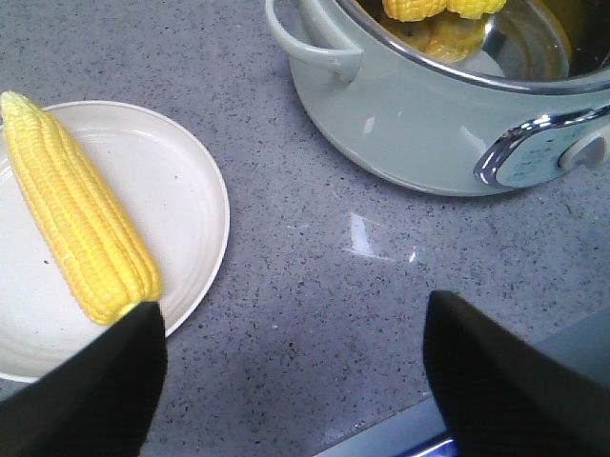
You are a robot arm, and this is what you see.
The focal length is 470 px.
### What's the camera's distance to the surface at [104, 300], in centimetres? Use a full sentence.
Along the camera's viewing axis, the surface at [104, 300] is 27.0 cm out.

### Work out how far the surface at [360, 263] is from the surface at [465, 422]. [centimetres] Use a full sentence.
A string stretched from the surface at [360, 263] to the surface at [465, 422] would measure 24.7 cm.

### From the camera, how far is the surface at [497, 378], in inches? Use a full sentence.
Measured from the camera, the surface at [497, 378] is 3.3 in away.

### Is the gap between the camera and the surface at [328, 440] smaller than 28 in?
yep

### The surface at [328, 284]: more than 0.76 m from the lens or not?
nope

